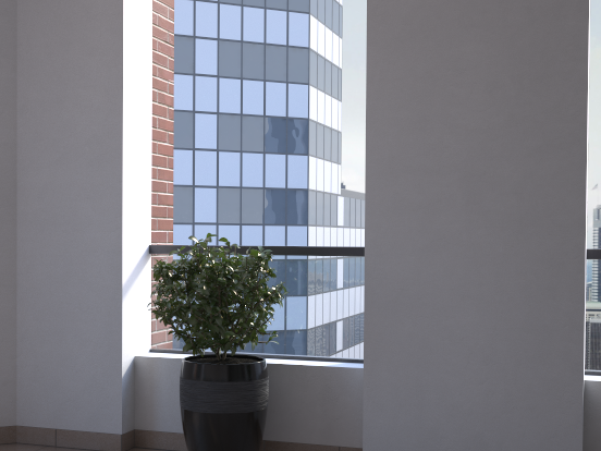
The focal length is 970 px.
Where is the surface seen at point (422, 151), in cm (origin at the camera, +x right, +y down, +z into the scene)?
(57, -34, 460)

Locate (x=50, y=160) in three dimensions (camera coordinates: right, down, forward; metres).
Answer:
(-1.35, -0.35, 5.18)

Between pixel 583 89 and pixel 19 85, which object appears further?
pixel 19 85

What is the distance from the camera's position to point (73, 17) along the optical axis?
515 centimetres

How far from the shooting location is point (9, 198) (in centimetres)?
522

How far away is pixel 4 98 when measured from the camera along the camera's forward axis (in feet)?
17.1

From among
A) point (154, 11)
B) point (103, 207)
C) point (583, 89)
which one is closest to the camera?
point (583, 89)

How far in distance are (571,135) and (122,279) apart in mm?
2335

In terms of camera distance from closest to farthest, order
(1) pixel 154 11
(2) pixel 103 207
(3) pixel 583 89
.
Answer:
(3) pixel 583 89
(2) pixel 103 207
(1) pixel 154 11

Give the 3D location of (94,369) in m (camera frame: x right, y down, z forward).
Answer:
(-1.10, 0.77, 5.08)

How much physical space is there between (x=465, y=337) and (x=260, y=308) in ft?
3.19

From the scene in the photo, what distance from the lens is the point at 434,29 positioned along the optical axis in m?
4.59

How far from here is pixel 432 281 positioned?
180 inches

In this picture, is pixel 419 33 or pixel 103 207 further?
pixel 103 207

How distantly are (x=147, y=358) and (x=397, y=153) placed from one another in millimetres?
1750

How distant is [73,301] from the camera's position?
5.13 meters

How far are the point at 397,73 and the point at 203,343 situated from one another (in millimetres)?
1582

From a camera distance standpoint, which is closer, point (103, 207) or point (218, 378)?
point (218, 378)

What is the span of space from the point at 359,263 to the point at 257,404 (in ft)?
3.09

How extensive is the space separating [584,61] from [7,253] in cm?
310

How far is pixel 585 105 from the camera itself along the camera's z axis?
14.4 ft

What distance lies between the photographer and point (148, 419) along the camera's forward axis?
515 centimetres

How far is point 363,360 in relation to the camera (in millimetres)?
5007
